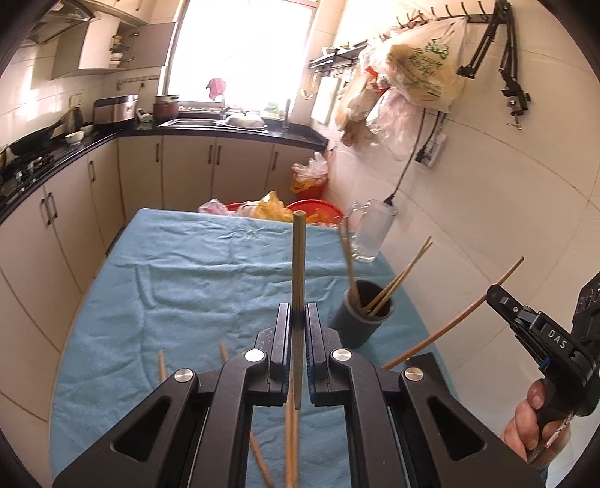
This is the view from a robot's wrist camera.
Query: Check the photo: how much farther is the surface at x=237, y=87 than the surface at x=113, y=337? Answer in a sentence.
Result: The front-to-back separation from the surface at x=113, y=337 back to the surface at x=237, y=87 is 1269 millimeters.
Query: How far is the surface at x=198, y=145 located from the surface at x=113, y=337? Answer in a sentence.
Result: A straight line from the surface at x=198, y=145 to the surface at x=113, y=337 would be 1309 millimeters long.
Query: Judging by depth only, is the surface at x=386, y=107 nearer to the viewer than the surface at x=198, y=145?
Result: yes
